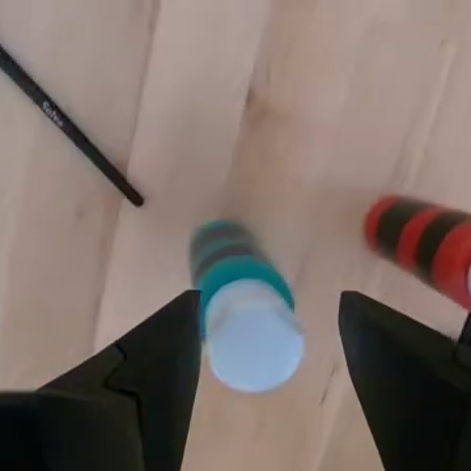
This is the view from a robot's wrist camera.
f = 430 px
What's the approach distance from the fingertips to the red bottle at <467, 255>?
about 0.038 meters
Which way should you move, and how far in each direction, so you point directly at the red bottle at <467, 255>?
right 0.070 meters, then up 0.001 meters
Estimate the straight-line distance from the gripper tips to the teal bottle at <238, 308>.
about 0.010 meters
